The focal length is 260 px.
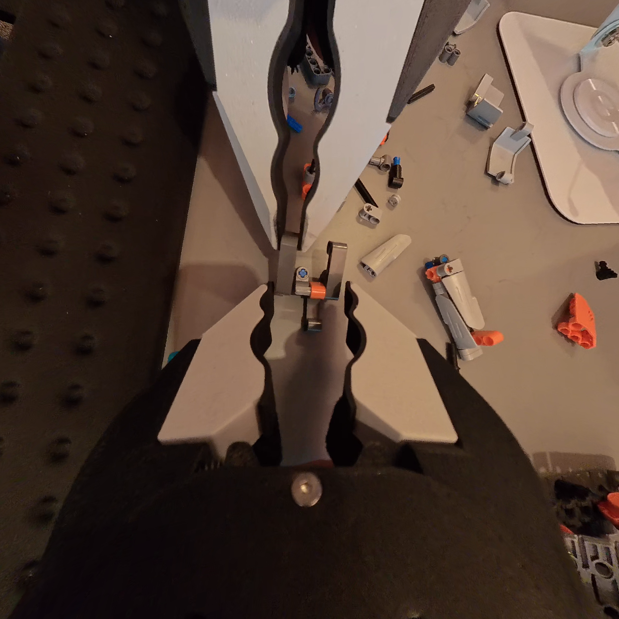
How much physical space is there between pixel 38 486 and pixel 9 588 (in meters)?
0.034

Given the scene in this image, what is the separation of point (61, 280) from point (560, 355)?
0.315 meters

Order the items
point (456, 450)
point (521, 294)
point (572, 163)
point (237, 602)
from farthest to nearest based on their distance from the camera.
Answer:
point (572, 163) > point (521, 294) > point (456, 450) > point (237, 602)

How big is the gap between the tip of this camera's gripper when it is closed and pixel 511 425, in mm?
167

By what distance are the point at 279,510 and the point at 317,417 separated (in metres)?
0.109

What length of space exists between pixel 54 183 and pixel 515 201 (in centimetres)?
30.9

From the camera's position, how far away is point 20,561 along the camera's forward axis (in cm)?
9.8

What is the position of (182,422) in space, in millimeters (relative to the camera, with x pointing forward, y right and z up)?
(65, -32, -28)

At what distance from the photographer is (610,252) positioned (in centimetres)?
22.6

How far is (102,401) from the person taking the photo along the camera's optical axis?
0.115 meters

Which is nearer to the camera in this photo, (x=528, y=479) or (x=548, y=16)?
(x=528, y=479)

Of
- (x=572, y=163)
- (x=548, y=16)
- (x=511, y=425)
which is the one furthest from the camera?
(x=548, y=16)

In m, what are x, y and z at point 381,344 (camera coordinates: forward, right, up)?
(0.090, 0.025, -0.012)

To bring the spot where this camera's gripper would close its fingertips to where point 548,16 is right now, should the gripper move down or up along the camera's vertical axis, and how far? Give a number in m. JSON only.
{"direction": "up", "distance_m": 0.293}

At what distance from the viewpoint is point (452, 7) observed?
7.3cm

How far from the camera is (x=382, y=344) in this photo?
90 mm

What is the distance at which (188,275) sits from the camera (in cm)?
15.2

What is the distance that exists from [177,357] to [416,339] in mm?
81

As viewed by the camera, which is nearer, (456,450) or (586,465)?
(456,450)

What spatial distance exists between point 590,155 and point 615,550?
0.307m

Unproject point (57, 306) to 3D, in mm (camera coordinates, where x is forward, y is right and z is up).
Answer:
(117, -114, 1)

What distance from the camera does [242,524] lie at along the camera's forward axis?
45 mm

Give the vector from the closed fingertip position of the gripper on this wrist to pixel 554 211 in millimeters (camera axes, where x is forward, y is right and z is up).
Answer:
(70, 209, 70)

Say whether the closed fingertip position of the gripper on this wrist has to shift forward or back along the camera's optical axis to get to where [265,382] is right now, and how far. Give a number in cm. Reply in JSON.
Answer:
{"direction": "back", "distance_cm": 7.7}

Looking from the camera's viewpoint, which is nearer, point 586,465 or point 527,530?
point 527,530

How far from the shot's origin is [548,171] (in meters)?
0.226

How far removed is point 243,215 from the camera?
16.6cm
